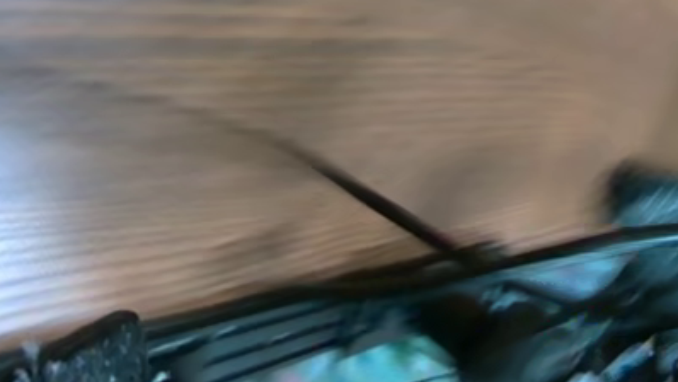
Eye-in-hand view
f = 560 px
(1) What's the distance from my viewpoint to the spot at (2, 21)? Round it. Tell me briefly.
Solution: From the lens, the spot at (2, 21) is about 24cm away.
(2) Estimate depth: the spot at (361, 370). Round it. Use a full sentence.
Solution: The z-distance from the camera to the spot at (361, 370) is 47cm.
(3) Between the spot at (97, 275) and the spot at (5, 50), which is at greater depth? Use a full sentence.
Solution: Out of the spot at (97, 275) and the spot at (5, 50), the one further from the camera is the spot at (97, 275).
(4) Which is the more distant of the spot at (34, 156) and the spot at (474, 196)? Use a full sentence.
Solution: Of the spot at (34, 156) and the spot at (474, 196), the one farther from the camera is the spot at (474, 196).
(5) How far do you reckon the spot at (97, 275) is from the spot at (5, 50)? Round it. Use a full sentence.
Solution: In the real scene, the spot at (97, 275) and the spot at (5, 50) are separated by 13cm, point to point.
